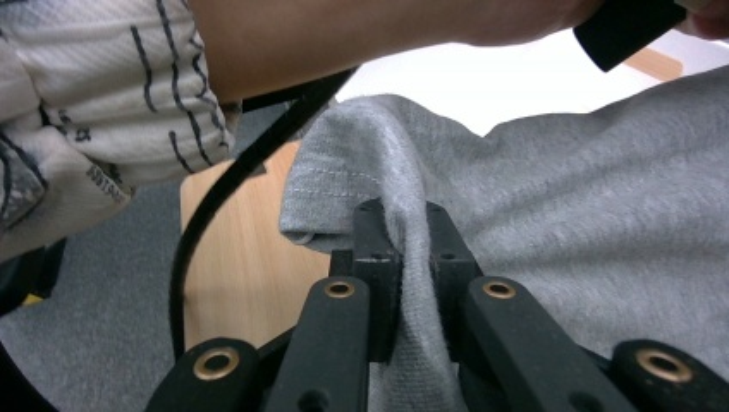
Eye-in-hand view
For pixel (155, 205) versus pixel (274, 333), the deeper object is pixel (155, 205).
Taking depth into account, pixel (468, 114) and pixel (551, 72) are 14 centimeters apart.
Pixel (155, 205) lies at a distance from pixel (274, 333) of about 120 centimeters.
